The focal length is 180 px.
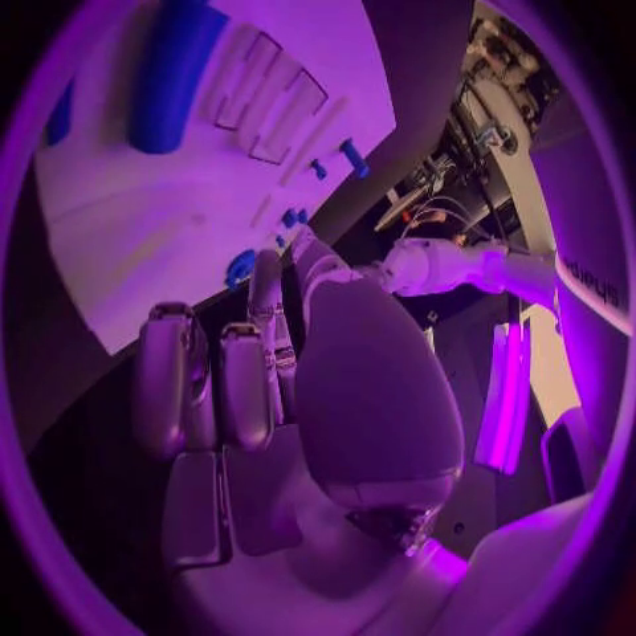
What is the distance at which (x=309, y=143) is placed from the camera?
15.6cm

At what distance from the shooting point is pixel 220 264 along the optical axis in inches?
9.87

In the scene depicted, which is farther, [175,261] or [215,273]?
[215,273]

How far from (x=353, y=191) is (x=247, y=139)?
13.45 inches

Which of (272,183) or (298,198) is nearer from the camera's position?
(272,183)

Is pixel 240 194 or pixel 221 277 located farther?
pixel 221 277

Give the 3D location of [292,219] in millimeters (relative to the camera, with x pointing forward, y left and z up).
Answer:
(251, 32, 118)

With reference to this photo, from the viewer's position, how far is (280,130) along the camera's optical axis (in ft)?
0.352

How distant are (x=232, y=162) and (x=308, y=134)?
81mm

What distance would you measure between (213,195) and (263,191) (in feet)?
0.208

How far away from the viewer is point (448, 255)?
0.363 meters

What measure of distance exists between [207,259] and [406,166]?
59.3cm

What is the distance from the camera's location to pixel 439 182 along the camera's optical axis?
1012mm

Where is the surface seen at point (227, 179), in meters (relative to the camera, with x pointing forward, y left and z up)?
(0.134, 0.080, 0.103)

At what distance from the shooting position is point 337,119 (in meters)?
0.143

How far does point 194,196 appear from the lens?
0.398 feet

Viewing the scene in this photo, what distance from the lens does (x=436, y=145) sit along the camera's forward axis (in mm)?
405
